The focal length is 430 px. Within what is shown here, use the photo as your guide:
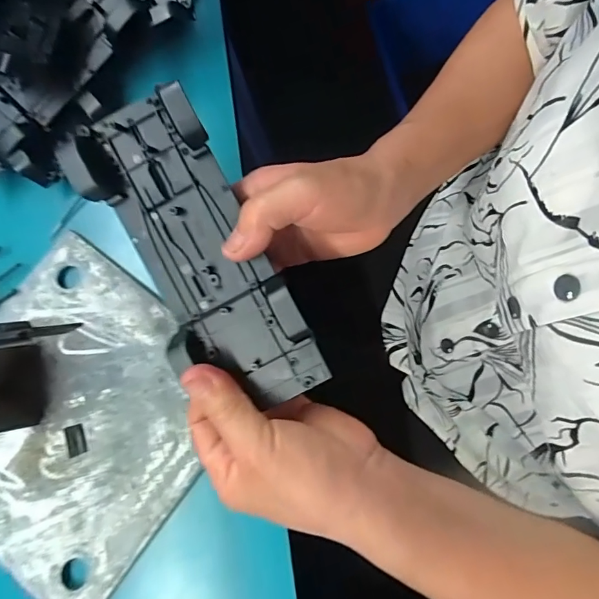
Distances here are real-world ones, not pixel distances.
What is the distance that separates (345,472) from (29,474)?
0.232 m

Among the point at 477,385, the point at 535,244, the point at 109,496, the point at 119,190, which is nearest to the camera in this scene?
the point at 535,244

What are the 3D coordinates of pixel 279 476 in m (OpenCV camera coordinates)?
(-0.009, 0.088, 0.229)

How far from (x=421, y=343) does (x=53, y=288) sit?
30.4cm

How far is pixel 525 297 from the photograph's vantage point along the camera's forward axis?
0.222 m

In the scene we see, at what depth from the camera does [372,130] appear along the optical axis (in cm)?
140.7

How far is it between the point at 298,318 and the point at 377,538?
0.119 meters

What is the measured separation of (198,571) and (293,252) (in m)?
0.220

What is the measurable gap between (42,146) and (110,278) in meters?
0.118

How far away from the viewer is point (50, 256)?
0.346 meters

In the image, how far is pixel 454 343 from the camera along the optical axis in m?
0.363

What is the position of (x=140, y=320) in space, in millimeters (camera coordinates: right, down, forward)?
(-116, 13, 329)

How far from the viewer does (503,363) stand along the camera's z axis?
34.1 cm

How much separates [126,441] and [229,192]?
0.193m

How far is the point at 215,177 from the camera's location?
9.82 inches

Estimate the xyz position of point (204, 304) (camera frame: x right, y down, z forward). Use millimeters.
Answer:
(-55, 2, 261)

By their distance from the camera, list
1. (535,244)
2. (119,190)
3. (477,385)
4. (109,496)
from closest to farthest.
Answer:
(535,244) < (119,190) < (109,496) < (477,385)

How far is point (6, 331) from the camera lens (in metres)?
0.220

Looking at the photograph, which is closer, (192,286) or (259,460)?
(259,460)

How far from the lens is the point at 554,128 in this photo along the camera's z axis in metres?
0.195

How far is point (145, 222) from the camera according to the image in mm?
260

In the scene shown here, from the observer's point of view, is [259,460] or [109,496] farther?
[109,496]

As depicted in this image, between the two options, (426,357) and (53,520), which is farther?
(426,357)
